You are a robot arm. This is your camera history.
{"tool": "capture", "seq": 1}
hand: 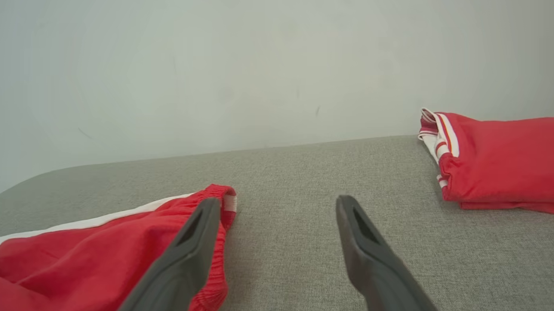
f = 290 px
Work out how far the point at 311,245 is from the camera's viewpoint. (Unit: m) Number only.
0.220
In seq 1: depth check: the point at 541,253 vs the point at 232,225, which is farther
point at 232,225
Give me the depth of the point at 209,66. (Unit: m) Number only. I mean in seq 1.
0.566
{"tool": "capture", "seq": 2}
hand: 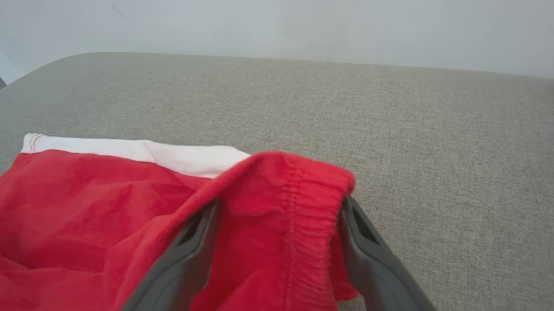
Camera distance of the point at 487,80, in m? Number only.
0.268
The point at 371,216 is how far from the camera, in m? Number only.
0.162
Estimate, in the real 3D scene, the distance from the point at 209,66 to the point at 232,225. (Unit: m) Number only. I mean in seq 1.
0.384
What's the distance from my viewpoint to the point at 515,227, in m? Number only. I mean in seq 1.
0.196
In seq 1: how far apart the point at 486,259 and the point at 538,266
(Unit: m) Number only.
0.030
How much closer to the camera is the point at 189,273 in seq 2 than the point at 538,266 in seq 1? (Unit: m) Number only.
0.089
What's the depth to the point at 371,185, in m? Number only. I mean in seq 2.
0.179
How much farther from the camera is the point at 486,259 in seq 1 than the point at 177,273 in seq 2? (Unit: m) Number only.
0.105
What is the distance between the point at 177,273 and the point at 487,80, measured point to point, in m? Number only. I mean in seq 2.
0.309
